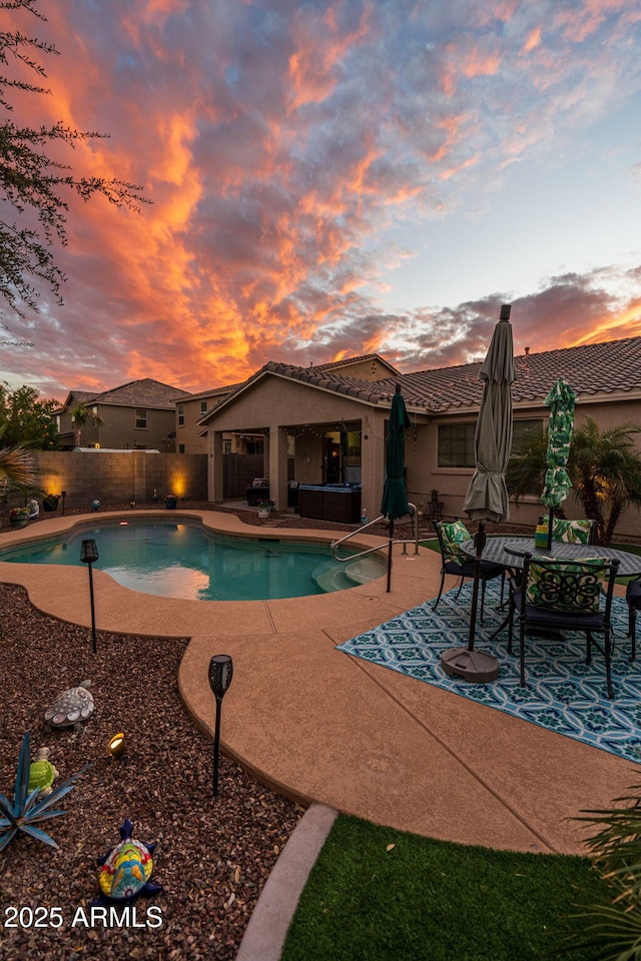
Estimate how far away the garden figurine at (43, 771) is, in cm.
289.5
